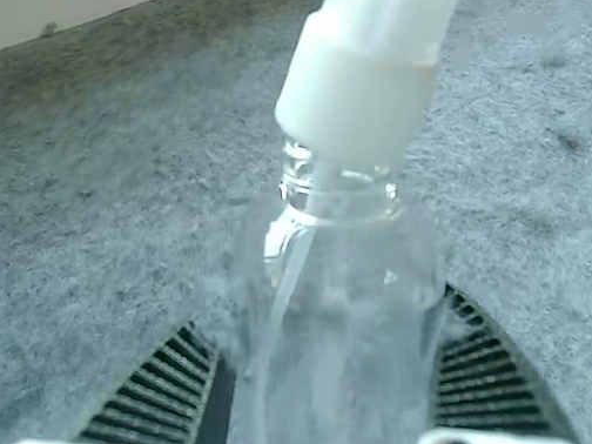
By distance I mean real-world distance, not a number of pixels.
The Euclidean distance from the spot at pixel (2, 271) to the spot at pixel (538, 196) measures 11.5 inches.
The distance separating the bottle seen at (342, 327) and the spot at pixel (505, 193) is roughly 9.3 inches.
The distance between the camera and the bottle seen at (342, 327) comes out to 4.2 inches.
